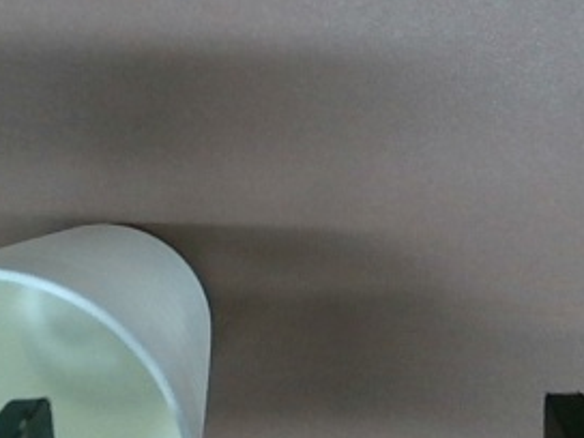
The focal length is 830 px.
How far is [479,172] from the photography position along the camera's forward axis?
222 mm

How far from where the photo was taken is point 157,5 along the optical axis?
218mm

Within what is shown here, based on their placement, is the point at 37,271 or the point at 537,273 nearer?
the point at 37,271

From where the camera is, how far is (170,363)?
0.158 m

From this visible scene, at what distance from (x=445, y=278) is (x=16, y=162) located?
12.0 centimetres

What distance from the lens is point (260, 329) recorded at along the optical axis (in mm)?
235

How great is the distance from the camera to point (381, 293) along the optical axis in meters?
0.231

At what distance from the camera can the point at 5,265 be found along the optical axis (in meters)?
0.160

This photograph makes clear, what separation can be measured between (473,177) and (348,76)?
0.043m

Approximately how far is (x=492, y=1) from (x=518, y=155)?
42 millimetres

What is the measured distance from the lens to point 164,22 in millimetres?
219

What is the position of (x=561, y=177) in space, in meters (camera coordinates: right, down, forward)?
(0.073, -0.011, 0.220)

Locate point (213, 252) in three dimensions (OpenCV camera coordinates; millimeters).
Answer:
(-21, 8, 231)

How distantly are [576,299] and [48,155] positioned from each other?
149 millimetres

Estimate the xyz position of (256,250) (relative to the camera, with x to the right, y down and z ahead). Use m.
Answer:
(-0.009, 0.008, 0.231)

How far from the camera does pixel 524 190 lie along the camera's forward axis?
8.74 inches

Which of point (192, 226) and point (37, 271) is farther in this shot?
point (192, 226)

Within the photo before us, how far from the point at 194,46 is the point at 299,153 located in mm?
40

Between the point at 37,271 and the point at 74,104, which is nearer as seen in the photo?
the point at 37,271

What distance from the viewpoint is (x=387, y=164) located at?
0.223 meters

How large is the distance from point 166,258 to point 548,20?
0.118 m
